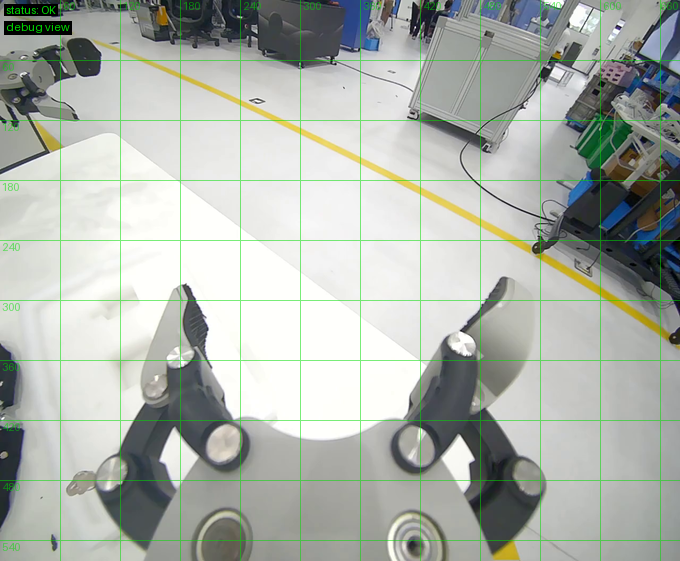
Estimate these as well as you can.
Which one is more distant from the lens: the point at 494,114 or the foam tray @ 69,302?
The point at 494,114

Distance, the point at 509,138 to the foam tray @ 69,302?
12.4 feet

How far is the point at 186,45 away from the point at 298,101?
7.3 feet

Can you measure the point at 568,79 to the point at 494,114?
17.2 feet

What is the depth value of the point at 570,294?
4.5 feet

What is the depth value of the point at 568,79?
15.7 feet

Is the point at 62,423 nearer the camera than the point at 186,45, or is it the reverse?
The point at 62,423

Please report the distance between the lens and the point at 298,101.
7.9 feet

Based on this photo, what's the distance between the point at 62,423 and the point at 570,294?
6.7 feet

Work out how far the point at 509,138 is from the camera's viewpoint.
9.0 feet

